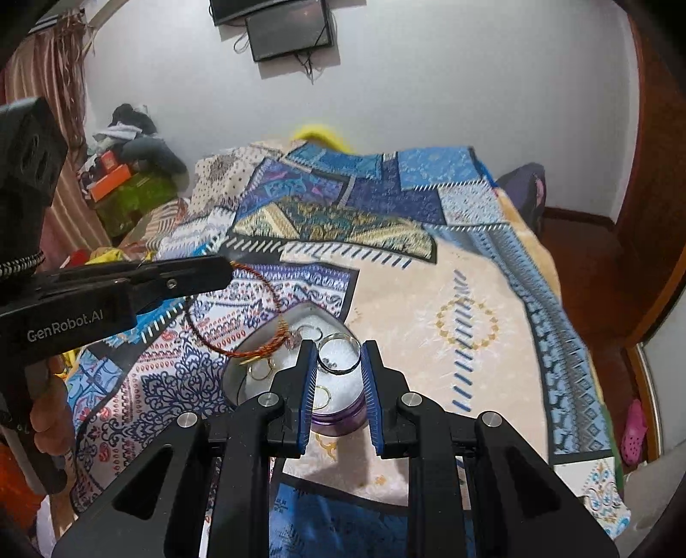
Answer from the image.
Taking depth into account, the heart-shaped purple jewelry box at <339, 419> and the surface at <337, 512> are 0.06 metres apart.
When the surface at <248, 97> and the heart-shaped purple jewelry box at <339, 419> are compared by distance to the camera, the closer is the heart-shaped purple jewelry box at <339, 419>.
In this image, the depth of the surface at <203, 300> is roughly 0.27 metres.
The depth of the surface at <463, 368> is 0.17 metres.
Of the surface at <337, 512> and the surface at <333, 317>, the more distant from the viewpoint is the surface at <333, 317>.
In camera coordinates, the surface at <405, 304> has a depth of 0.23 metres.
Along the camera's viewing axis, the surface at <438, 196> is 0.51 metres out.
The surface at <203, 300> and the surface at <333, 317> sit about 0.16 metres from each other.
